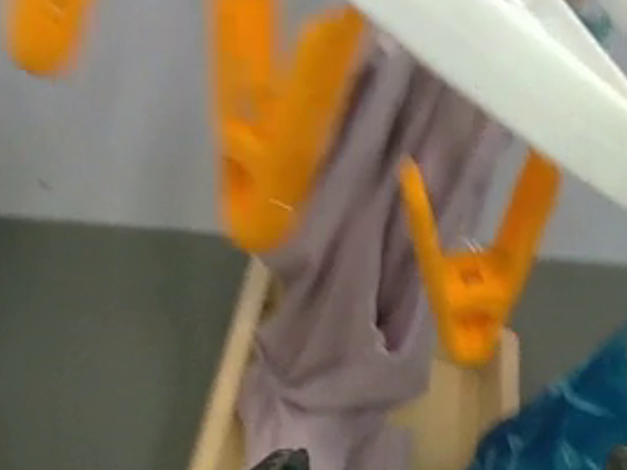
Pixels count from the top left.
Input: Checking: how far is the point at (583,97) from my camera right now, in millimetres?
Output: about 184 millimetres
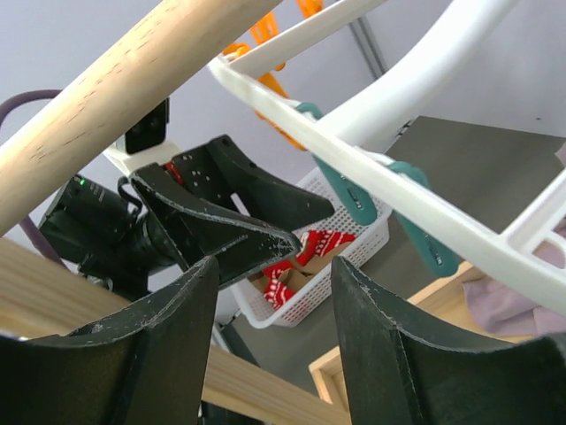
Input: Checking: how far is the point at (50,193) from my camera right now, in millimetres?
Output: about 164 millimetres
